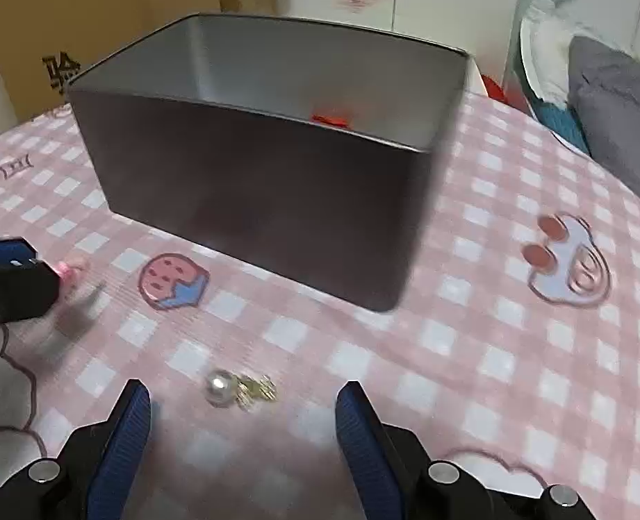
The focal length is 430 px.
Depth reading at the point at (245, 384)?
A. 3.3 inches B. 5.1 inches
B
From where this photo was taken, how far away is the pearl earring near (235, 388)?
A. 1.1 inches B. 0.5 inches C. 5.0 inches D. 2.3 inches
C
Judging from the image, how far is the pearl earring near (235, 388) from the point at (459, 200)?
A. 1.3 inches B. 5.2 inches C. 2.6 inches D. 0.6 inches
B
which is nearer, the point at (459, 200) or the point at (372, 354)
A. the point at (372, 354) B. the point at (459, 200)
A
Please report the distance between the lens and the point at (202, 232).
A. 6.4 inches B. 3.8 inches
A
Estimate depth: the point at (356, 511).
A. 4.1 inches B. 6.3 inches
A
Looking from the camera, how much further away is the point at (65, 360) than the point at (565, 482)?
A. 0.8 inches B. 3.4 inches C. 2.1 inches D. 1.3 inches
A
